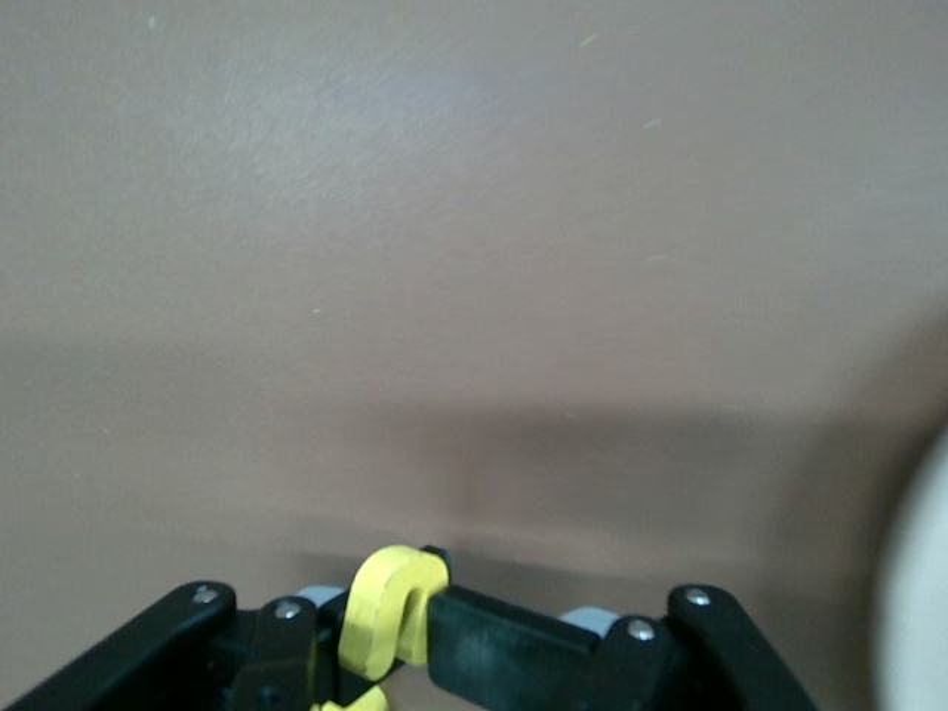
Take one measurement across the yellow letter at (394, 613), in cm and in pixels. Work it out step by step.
Real size ≈ 1.7 cm
Opposite edges: (347, 600), (427, 623)
Apparent size = √((427 − 347)² + (623 − 600)²) = 83 px
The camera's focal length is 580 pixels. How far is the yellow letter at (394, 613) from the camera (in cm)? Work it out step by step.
Distance from the camera = focal length × real size ÷ apparent size = 580 × 1.7 ÷ 83 = 11.9 cm
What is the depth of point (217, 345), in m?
0.158
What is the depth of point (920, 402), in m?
0.150
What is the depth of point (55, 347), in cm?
16.0
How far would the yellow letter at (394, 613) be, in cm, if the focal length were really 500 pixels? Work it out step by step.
Distance from the camera = focal length × real size ÷ apparent size = 500 × 1.7 ÷ 83 = 10.2 cm
